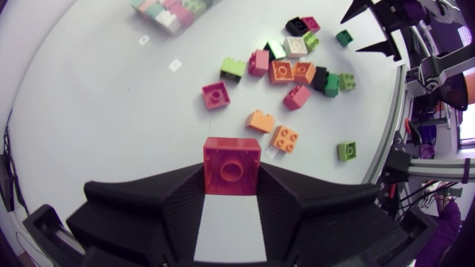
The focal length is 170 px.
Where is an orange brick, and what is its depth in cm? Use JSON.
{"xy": [284, 138], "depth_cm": 22.9}
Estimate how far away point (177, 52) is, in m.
0.245
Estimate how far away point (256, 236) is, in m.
0.227
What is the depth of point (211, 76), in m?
0.247
